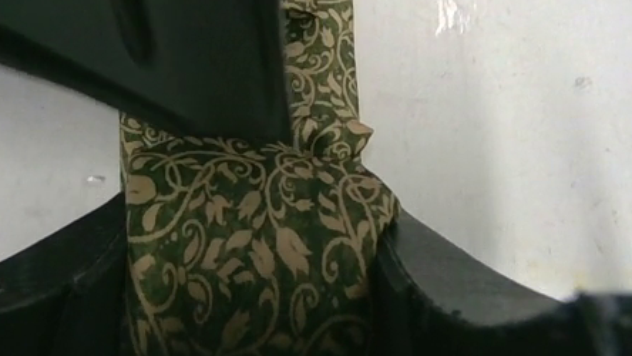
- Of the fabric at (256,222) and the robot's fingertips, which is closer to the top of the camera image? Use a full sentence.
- The robot's fingertips are nearer the top of the camera image than the fabric at (256,222).
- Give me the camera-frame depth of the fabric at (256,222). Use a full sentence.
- The estimated depth of the fabric at (256,222) from the camera is 100 millimetres.
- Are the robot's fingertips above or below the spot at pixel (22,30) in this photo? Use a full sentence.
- In the photo, the robot's fingertips are below the spot at pixel (22,30).
